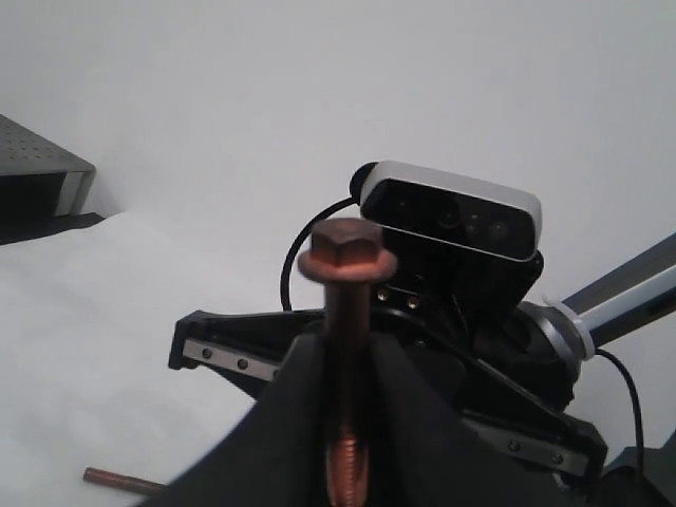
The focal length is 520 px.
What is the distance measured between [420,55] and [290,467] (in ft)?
2.295

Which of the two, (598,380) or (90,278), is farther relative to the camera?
(598,380)

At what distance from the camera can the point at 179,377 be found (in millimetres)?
526

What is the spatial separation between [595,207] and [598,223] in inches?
0.88

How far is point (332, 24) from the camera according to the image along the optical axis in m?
0.713

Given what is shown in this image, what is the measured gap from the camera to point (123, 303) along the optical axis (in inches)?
23.52

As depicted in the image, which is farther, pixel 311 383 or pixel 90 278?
pixel 90 278

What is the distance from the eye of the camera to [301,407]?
0.279 feet

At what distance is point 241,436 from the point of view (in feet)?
0.251

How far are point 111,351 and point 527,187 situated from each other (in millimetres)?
549

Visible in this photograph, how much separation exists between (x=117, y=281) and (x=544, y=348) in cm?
52.6

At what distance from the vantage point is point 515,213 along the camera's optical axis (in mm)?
173

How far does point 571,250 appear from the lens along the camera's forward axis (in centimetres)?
72.4

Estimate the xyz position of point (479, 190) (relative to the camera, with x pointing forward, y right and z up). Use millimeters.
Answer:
(181, 49, 14)

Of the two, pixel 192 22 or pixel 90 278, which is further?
pixel 192 22

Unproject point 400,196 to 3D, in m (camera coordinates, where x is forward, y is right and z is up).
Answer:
(0.189, 0.023, 0.012)

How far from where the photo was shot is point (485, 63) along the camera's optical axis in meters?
0.695

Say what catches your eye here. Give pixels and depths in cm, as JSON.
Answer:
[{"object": "bolt", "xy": [344, 306], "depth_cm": 9.7}]
